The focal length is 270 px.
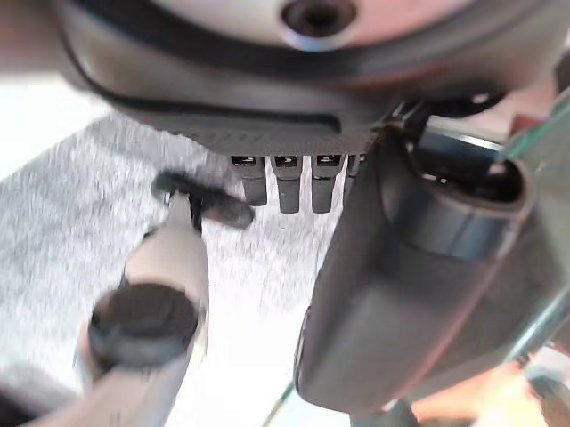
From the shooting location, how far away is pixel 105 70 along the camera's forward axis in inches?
1.93

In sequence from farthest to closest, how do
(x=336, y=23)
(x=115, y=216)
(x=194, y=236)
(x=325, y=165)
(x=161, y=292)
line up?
1. (x=115, y=216)
2. (x=194, y=236)
3. (x=161, y=292)
4. (x=325, y=165)
5. (x=336, y=23)

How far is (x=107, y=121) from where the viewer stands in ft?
1.60

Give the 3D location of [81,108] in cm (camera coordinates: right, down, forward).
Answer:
(-38.7, -20.5, 47.9)

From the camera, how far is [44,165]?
0.51m

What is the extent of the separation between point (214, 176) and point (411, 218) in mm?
548

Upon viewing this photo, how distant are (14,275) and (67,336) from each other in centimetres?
21.7

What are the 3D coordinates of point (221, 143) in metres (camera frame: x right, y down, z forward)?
(-0.023, -0.024, 0.081)

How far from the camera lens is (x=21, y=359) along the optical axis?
0.76 m

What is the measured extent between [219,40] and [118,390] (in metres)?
0.24

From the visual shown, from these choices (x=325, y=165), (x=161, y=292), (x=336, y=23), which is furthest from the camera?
(x=161, y=292)

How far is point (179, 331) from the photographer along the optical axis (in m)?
0.24

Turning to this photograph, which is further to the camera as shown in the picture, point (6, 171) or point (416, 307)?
point (6, 171)

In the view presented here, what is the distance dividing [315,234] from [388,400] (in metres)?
0.55

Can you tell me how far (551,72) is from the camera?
4.5 cm

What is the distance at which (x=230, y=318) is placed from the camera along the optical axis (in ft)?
2.42

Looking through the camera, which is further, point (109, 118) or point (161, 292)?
point (109, 118)

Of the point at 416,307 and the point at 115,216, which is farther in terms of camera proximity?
the point at 115,216

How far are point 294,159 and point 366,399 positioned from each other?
0.10 m

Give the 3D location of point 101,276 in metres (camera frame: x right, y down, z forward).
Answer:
(-0.470, 0.124, 0.641)

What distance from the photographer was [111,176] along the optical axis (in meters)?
0.53

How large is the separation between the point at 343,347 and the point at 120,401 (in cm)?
20.8

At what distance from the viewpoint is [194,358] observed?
261mm
